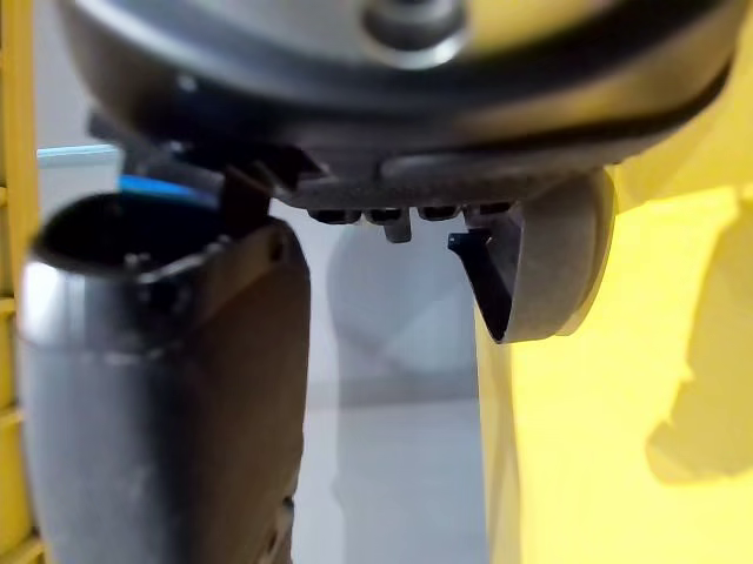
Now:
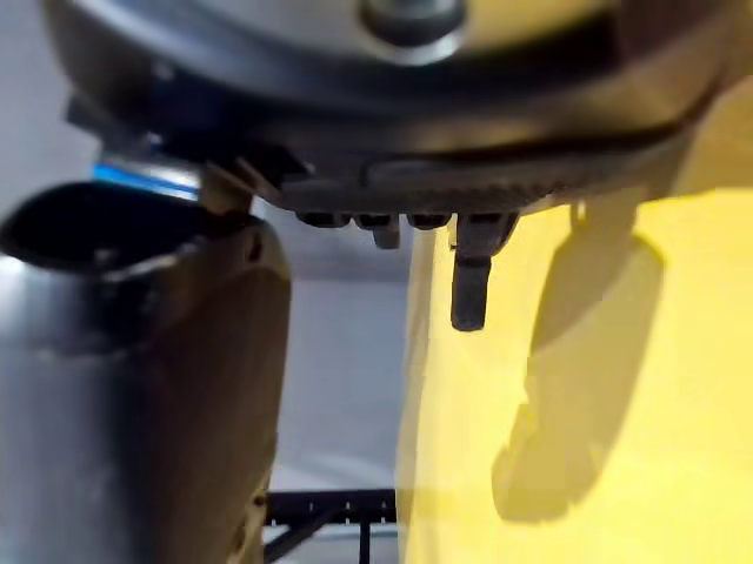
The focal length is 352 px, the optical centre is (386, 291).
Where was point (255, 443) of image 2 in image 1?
on the gripper
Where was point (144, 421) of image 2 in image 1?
on the gripper
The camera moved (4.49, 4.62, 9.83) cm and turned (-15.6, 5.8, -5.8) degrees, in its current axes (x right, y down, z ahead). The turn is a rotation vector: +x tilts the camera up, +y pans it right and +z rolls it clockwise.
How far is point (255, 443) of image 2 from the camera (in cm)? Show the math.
Same point in image 1: it moves with the camera, so can't triangulate
Depth by eye ≈ 6.4 cm
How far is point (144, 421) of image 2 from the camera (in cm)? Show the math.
Same point in image 1: it moves with the camera, so can't triangulate
Depth by eye ≈ 4.2 cm
